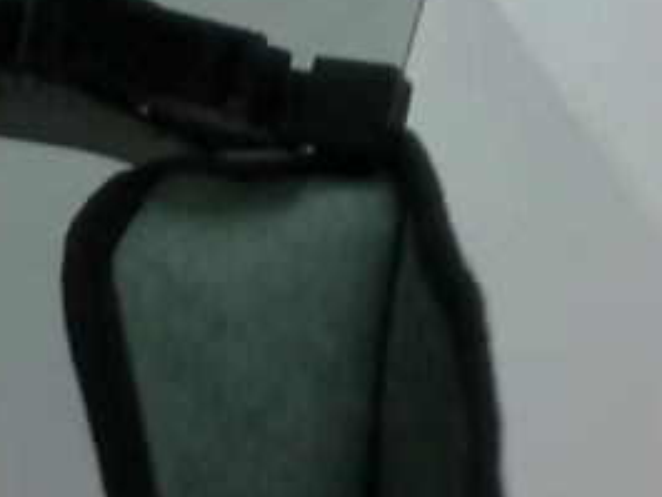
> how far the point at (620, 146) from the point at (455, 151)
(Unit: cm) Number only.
12.4
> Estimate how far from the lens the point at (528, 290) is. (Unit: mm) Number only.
822
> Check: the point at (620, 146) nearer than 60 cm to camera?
no
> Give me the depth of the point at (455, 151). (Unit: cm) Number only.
92.6
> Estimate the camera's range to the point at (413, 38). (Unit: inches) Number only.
39.9
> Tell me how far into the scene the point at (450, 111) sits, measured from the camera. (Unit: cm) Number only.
95.1
